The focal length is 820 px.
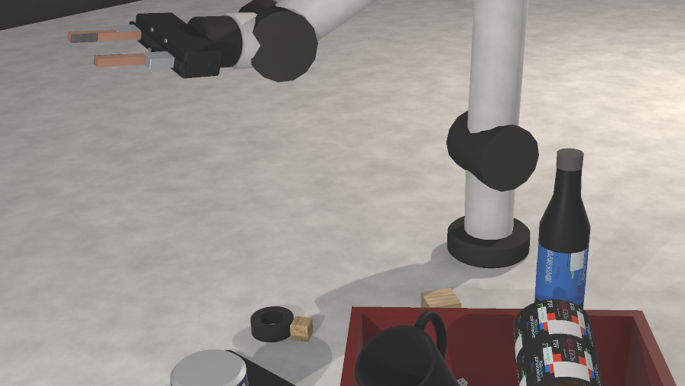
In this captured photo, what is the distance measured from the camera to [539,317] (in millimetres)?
769

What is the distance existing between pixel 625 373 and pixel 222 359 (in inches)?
16.55

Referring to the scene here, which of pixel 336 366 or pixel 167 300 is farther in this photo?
pixel 167 300

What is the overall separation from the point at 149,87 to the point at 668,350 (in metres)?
1.521

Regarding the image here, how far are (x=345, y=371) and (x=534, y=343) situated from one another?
175mm

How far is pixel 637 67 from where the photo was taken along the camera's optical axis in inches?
83.57

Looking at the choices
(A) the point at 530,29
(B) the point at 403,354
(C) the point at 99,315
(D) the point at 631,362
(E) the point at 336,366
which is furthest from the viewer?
(A) the point at 530,29

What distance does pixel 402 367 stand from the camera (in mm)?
764

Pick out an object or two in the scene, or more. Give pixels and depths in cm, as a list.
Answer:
- bottle (564, 235): 96.5 cm
- mug (406, 356): 75.6 cm
- cube (301, 328): 102.2 cm

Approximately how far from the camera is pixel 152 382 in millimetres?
964

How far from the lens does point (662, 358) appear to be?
2.521 feet

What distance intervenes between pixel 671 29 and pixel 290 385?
6.597ft

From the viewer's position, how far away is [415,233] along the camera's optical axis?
129.6 cm

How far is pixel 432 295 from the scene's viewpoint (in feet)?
3.423

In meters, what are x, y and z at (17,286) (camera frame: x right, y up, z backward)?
(-0.470, -0.136, -1.188)

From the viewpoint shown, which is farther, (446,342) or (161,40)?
(161,40)

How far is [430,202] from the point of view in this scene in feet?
4.594

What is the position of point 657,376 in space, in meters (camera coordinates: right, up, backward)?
(0.288, -0.168, -0.751)
